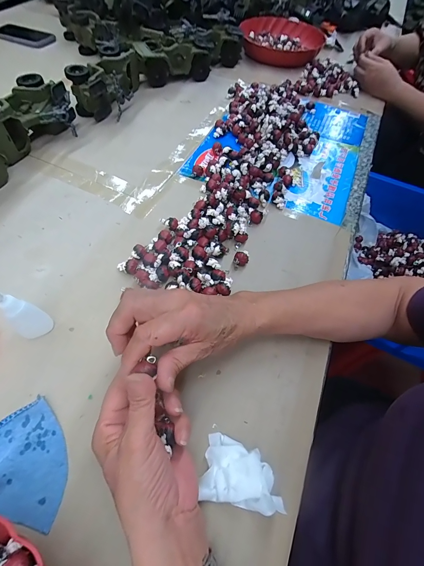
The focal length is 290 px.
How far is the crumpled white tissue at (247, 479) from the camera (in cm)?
26.7
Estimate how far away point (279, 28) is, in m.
0.825
